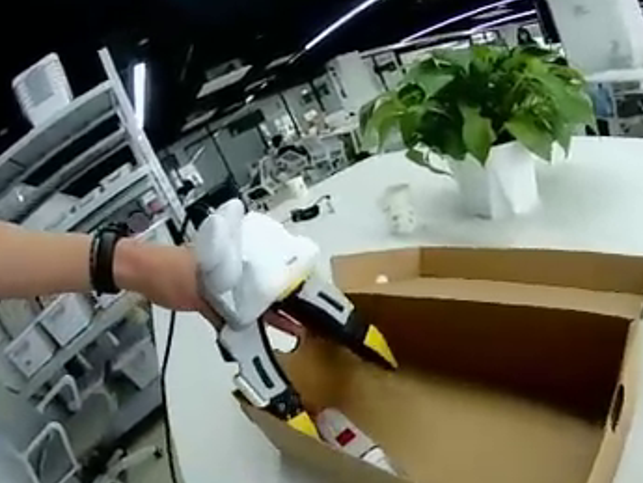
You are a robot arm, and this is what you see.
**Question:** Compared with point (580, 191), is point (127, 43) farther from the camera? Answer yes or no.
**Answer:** Yes

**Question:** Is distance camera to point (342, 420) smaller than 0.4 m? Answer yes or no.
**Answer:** Yes

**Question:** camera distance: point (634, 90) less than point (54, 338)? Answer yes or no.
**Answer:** No

